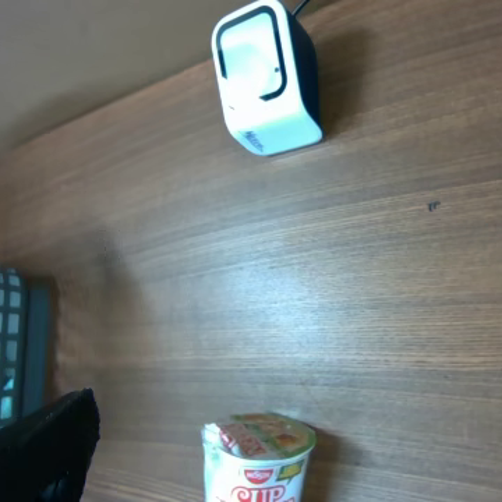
Prompt: What forward distance along the gripper's axis separates the fingertips from the cup noodle at (257, 445)?
a: 195mm b: 392mm c: 97mm d: 790mm
Response: a: 195mm

Prompt: Left or right of the claw is the cup noodle at (257, 445)?
a: left b: right
Response: a: left

Prompt: wrist camera: gripper needs up or down to point at the cup noodle at (257, 445)?
a: up b: down
Response: b: down

